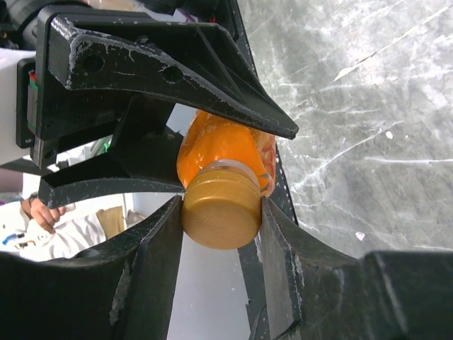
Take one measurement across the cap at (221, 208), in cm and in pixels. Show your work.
Physical size ≈ 4.1 cm
Endpoints: (221, 169), (221, 248)
Size in pixels = 248 − 169 = 79 px
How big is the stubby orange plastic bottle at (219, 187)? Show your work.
Physical size ≈ 6.5 cm
Endpoints: (201, 243), (241, 125)
Size in pixels = √((241 − 201)² + (243 − 125)²) = 125 px
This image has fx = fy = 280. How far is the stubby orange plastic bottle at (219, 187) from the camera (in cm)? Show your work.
Distance = focal length × physical size ÷ size in pixels = 280 × 6.5 ÷ 125 = 14.6 cm
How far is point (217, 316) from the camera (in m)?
0.454
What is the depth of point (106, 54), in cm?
9.9
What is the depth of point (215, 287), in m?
0.461
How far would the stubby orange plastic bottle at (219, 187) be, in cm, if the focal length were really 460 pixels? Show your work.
Distance = focal length × physical size ÷ size in pixels = 460 × 6.5 ÷ 125 = 23.9 cm
